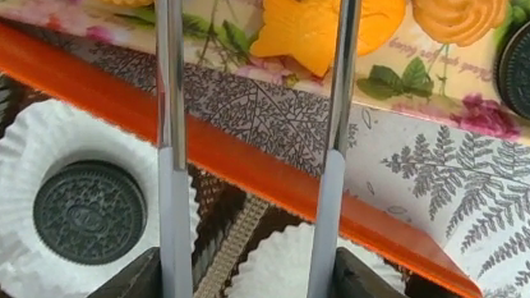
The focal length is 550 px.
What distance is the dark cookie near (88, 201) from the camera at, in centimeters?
The depth is 23.2 cm.
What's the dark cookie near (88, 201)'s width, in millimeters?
roughly 46 mm
